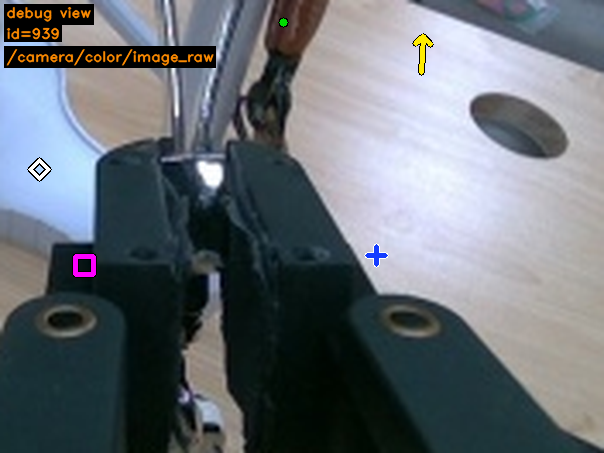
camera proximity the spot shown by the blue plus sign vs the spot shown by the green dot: spot shown by the green dot
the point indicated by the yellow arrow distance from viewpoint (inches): 17.4
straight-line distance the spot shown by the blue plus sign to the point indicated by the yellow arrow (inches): 7.1
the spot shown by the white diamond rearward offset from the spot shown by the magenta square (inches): 7.2
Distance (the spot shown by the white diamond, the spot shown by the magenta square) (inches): 7.8
